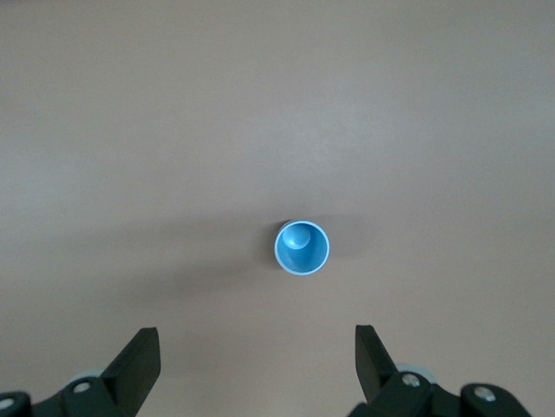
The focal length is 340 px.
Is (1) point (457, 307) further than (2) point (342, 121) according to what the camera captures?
Yes

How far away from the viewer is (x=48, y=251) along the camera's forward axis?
0.584 m

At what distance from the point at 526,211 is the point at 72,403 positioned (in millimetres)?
707

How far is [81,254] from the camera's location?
1.923ft

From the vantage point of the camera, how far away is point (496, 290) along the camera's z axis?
60.7 centimetres

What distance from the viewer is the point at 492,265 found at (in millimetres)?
602

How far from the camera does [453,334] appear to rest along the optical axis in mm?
614

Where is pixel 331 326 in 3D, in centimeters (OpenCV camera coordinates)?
(9.4, 21.1, 60.8)

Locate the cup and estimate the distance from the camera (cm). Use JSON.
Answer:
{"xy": [303, 247], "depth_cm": 58.9}

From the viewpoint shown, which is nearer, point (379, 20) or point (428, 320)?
point (379, 20)

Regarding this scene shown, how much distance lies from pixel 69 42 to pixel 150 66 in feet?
0.449

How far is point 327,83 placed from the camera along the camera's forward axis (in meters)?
0.564

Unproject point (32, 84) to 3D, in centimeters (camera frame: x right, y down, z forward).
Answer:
(-41.3, -20.9, 55.5)

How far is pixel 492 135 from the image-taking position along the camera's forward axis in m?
0.578

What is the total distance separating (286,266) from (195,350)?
0.844ft

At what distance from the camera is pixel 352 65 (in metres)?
0.562

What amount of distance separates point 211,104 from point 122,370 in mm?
509
